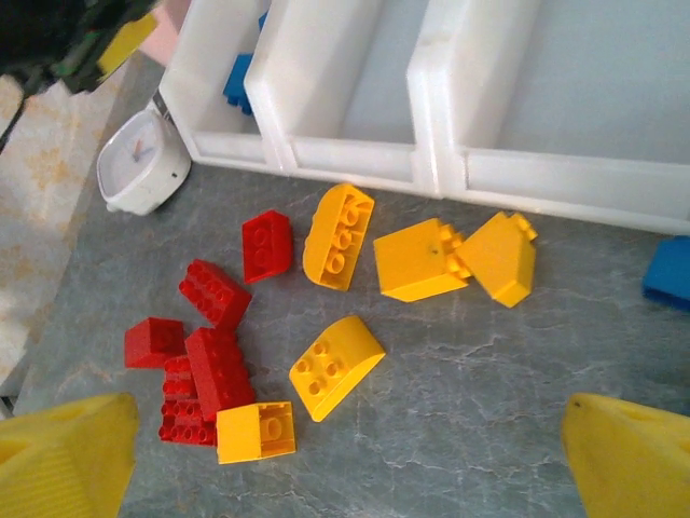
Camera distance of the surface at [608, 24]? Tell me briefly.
Approximately 0.221 meters.
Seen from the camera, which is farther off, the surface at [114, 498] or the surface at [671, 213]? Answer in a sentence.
The surface at [671, 213] is the more distant one.
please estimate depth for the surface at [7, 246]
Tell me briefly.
Depth: 0.556 meters.
